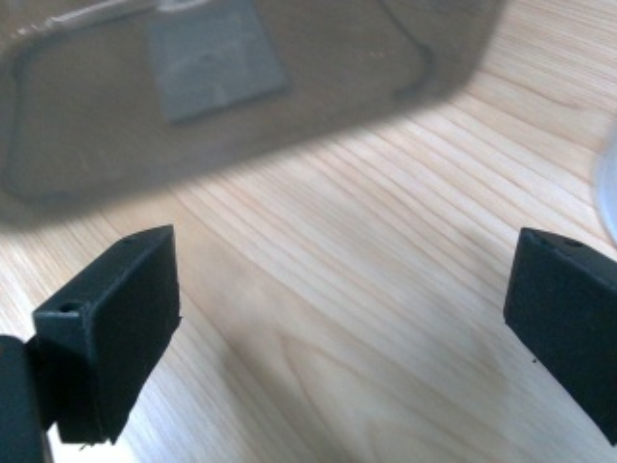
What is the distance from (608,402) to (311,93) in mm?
135

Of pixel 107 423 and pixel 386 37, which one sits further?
pixel 386 37

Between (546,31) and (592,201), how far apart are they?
84 millimetres

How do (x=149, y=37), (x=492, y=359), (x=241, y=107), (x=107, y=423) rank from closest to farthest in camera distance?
(x=107, y=423)
(x=492, y=359)
(x=241, y=107)
(x=149, y=37)

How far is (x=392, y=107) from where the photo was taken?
0.157 metres

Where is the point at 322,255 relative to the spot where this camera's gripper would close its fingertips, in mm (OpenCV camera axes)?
(-2, 1, 14)

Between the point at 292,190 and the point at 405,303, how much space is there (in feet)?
0.172

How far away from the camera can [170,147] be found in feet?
0.510

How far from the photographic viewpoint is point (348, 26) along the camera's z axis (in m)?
0.185

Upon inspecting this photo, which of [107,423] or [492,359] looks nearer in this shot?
[107,423]

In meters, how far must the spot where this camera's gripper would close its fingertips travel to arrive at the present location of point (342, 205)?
0.028

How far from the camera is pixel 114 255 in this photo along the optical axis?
0.074m

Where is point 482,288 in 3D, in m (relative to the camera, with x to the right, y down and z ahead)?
(0.048, 0.016, 0.117)

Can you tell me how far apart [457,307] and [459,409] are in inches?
1.04

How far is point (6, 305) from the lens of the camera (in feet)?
0.418

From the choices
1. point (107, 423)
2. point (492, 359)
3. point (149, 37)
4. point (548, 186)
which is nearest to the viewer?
point (107, 423)

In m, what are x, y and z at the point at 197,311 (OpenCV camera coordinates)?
(-0.032, 0.023, 0.121)

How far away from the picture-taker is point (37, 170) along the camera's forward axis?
156mm

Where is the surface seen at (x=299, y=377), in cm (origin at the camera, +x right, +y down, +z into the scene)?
(-0.2, 3.8, 10.9)

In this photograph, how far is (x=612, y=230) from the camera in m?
0.122

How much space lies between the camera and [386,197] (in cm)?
13.6

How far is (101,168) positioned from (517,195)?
0.144m

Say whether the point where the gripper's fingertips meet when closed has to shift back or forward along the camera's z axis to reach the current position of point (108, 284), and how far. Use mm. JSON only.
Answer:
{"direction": "back", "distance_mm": 50}

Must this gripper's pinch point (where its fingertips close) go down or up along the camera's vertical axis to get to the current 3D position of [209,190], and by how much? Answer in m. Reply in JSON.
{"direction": "up", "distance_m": 0.021}

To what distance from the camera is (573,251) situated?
0.253ft

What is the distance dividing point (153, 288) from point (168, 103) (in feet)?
0.381

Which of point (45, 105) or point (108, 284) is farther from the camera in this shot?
point (45, 105)
